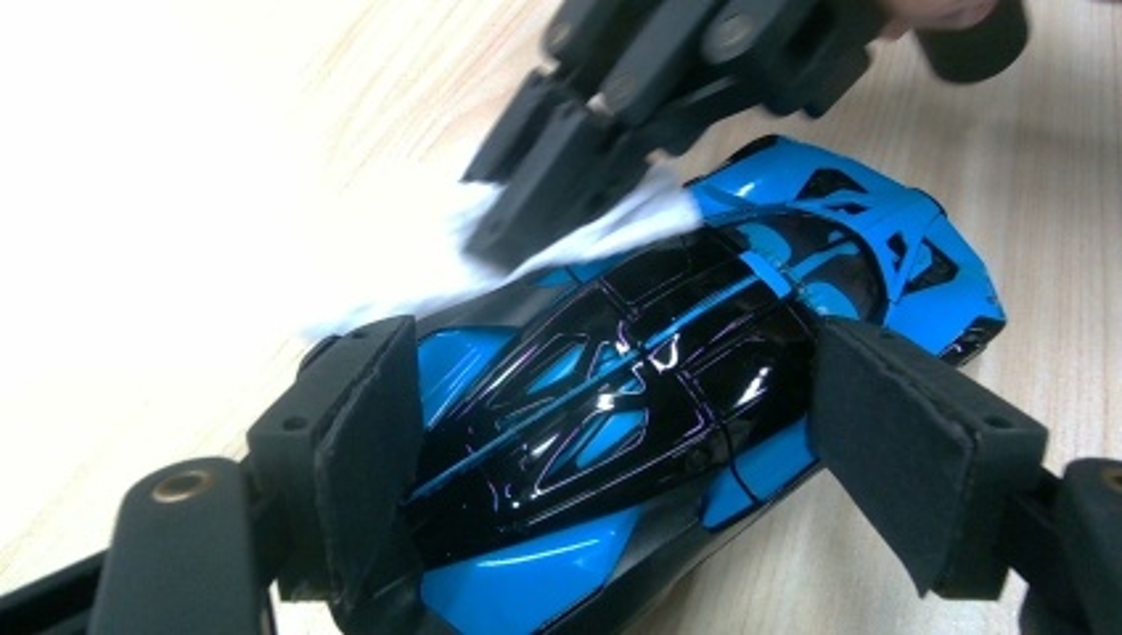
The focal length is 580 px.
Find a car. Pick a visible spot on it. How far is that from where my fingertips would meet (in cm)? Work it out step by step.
Where the fingertips would meet: at (610, 355), depth ~ 11.4 cm
Car: at (617, 374), depth ~ 10.0 cm
Forward = object depth - fingertip depth = 10.0 - 11.4 = -1.4 cm
Right of the fingertips ~ 0.0 cm
Down from the fingertips ~ 0.2 cm
Total distance = sqrt(forward**2 + right**2 + down**2) = sqrt((-1.4)**2 + 0.0**2 + 0.2**2) = 1.4 cm
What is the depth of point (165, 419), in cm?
13.2
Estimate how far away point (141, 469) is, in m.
0.126
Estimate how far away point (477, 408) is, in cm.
9.3
